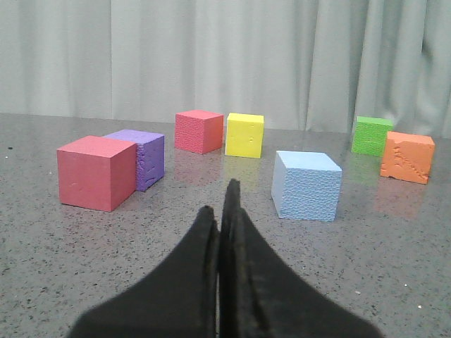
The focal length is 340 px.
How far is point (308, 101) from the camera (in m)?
0.79
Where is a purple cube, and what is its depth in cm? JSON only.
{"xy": [151, 142], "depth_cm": 42.0}
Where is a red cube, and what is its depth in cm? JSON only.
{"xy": [96, 165], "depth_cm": 35.0}
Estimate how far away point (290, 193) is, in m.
0.37
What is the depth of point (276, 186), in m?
0.40
